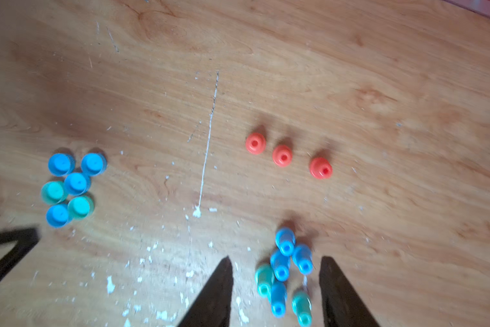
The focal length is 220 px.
Lateral offset direction of the blue cap at pixel (93, 165) relative to the TCP: left or right?

left

How far is the small orange cap at pixel (254, 142) from where the fingertips are?

about 17.3 cm

From the fingertips, how far forward (along the gripper axis) is the blue cap at pixel (93, 165)?

about 17.0 cm

